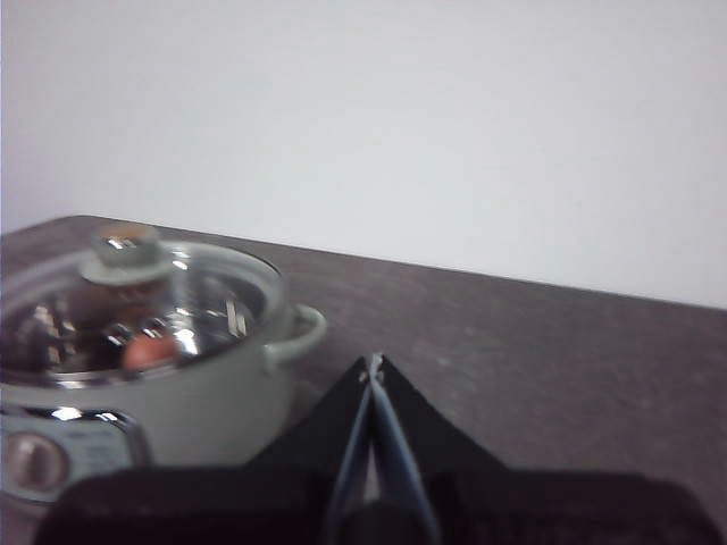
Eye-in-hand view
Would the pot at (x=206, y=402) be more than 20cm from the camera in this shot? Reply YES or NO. YES
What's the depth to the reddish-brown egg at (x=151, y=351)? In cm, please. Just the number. 44
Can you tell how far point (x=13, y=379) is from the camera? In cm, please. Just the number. 32
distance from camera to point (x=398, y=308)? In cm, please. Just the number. 71
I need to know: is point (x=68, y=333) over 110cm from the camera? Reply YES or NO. NO
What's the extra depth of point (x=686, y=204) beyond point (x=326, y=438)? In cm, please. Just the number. 62
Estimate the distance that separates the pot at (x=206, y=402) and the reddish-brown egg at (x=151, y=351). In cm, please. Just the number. 12
